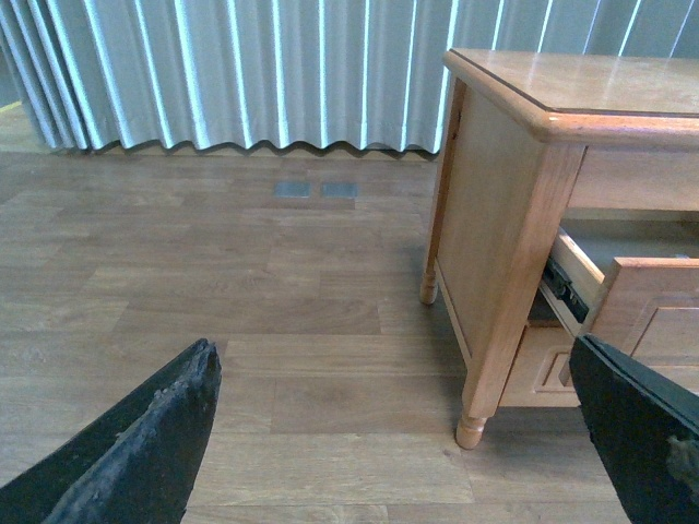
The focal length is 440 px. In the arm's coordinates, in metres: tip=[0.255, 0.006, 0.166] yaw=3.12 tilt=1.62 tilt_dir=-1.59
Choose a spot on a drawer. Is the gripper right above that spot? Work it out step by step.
Drawer: at (644, 300)
Going straight down, the gripper lands: below the image
Offset right in the image ≈ 0.241 m
Offset up in the image ≈ 0.225 m
Image right, in the arm's axes = (cos(yaw), sin(yaw)) = (cos(3.12), sin(3.12)) = (-1.000, 0.022)
Image up, in the arm's axes = (-sin(yaw), cos(yaw)) = (-0.022, -1.000)
Move = offset right × image right + offset up × image up = 0.241 × (-1.000, 0.022) + 0.225 × (-0.022, -1.000) = (-0.246, -0.220) m
Goal = tip + move = (0.255, 0.006) + (-0.246, -0.220) = (0.009, -0.214) m
Distance to move = √((-0.246)² + (-0.220)²) = 0.330 m
Lined up (within 0.02 m)? 0.330 ≥ 0.02, so no
